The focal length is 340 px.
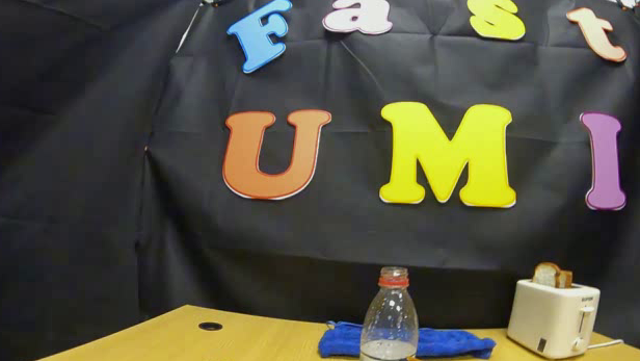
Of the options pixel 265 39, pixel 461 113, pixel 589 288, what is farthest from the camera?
pixel 265 39

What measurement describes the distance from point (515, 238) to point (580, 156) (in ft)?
1.08

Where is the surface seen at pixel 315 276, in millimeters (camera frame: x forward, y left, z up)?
(750, 11, -254)

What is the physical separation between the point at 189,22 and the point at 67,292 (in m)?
1.18

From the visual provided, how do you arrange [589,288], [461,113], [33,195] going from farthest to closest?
[461,113] → [33,195] → [589,288]

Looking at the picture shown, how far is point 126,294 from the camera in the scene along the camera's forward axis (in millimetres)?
762

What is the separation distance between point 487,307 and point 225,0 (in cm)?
155.9

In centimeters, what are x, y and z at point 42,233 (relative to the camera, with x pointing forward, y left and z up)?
(58.2, 66.8, -10.9)

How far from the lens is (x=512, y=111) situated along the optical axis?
771 millimetres

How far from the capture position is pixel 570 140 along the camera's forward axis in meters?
0.70

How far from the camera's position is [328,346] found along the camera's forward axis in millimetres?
530

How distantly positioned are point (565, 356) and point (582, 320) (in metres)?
0.08

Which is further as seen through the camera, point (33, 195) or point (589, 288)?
point (33, 195)

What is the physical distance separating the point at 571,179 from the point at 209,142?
99.8 centimetres

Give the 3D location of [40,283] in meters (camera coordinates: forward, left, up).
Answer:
(0.546, 0.673, -0.242)

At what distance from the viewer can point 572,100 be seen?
2.445 feet

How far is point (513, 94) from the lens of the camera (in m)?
0.79

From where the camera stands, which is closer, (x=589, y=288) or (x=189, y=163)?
(x=589, y=288)

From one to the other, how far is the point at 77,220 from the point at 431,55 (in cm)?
109.7

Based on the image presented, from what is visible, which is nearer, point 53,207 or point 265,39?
point 53,207

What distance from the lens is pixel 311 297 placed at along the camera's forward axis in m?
0.74

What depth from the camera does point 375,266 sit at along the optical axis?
725 mm

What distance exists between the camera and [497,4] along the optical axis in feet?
2.98
